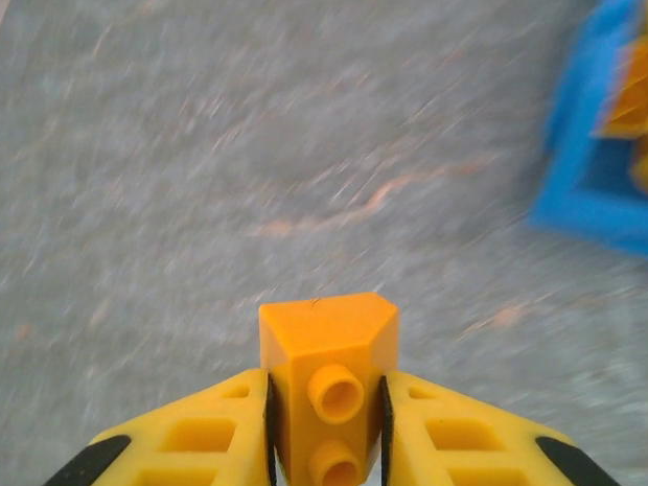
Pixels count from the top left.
Q1. i need the depth for the spot at pixel 435,261
I need it in inches. Tell me briefly.
A1. Its depth is about 10.5 in.

Q2. Checking: how far is the blue bin located at 578,200 from my camera right now? I need it in inches. Tell me briefly.
A2. It's about 7.7 in away.

Q3. camera to the spot at pixel 596,412 distance pls
I need it in inches. Tell me briefly.
A3. The camera is 8.8 in from the spot at pixel 596,412.

Q4. how far away is the orange brick located at 327,346 from the camera in this shot
I need it in inches. Tell me briefly.
A4. 3.1 in, roughly.

Q5. What's the spatial distance between the blue bin located at 578,200 and the orange brick located at 327,346? I need it in inches. Tell me briefly.
A5. Approximately 7.0 in.

Q6. Range to the spot at pixel 597,274? I need it in inches. Tell me briefly.
A6. 9.4 in or so.

Q7. What's the camera's distance to the spot at pixel 336,285? I need it in inches. Tell me briefly.
A7. That's 11.1 in.

Q8. The spot at pixel 329,325 is how far from the camera? I need it in inches. Tell me briefly.
A8. Looks like 3.4 in.

